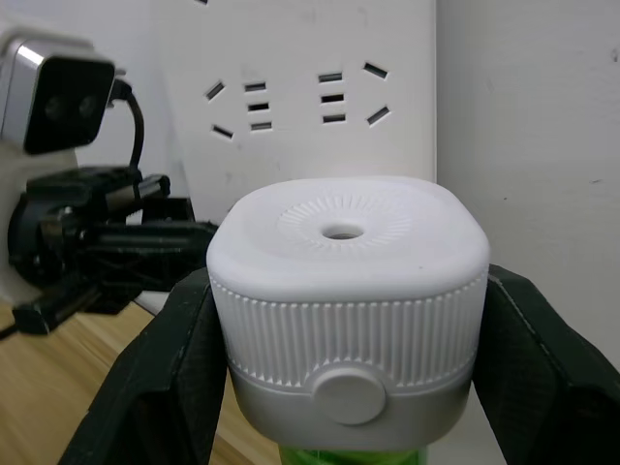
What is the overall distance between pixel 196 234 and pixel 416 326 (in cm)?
8.0

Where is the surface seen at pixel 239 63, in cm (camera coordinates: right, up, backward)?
(-2.2, 5.1, -11.5)

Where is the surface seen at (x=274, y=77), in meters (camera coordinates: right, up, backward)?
(-0.011, 0.047, -0.116)

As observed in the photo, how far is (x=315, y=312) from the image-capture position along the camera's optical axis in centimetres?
6.3

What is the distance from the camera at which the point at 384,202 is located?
94mm

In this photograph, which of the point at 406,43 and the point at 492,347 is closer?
the point at 492,347

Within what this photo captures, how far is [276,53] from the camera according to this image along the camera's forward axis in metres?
0.113

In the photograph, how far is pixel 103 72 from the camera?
0.134 m

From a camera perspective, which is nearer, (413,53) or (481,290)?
(481,290)

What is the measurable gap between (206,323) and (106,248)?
74mm

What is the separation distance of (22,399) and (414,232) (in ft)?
1.457

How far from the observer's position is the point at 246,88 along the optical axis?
0.120 meters

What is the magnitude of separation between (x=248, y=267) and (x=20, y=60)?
0.339ft

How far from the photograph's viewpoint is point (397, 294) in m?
0.062

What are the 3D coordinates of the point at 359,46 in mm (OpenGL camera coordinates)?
(14, 54, -110)

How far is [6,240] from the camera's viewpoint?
130 mm

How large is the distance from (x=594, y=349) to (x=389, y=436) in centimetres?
3.9

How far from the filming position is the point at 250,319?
67mm

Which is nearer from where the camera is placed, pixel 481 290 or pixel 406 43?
pixel 481 290

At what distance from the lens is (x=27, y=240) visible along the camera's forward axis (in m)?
0.129

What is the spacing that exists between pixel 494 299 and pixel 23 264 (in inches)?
5.85
